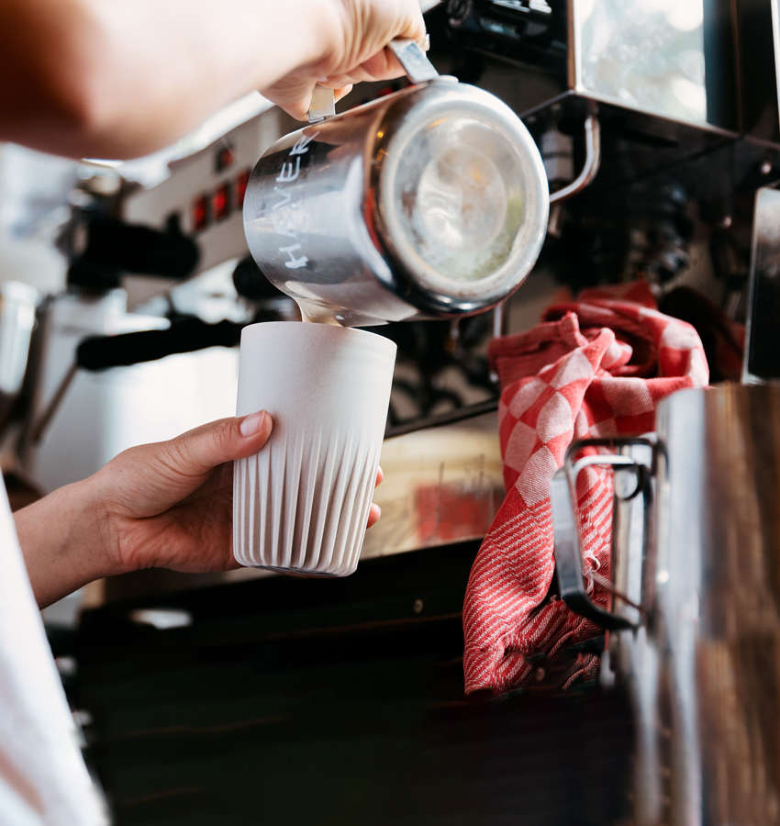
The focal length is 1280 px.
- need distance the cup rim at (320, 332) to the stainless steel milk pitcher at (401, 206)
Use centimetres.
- 11.0 cm.
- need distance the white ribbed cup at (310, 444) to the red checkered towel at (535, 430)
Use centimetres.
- 24.5 cm.
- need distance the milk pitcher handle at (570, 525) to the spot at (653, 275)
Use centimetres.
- 59.0 cm.
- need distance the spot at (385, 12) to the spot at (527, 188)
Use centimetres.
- 11.8 cm.
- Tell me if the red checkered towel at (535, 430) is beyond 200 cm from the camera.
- No.
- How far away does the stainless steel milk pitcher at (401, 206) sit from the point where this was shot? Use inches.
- 24.2 in.
